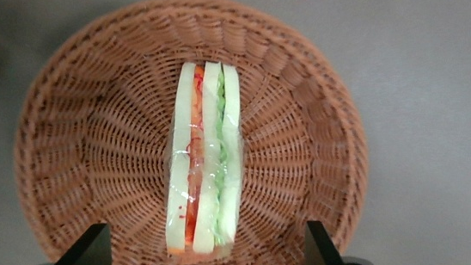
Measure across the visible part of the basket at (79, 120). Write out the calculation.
Physical span: about 28.9 cm
Edge pixels: (15, 157), (366, 157)
Apparent span = 366 - 15 = 351 px
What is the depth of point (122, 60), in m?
0.292
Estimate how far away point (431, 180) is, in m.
0.341
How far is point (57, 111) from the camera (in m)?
0.279
